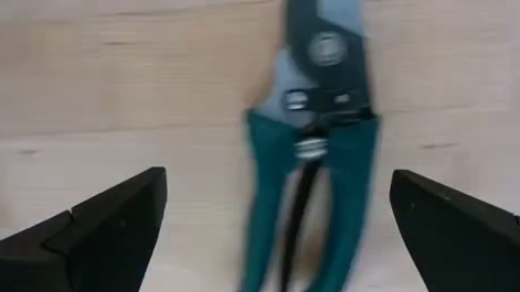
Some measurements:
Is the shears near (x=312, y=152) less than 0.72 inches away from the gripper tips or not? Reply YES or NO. NO
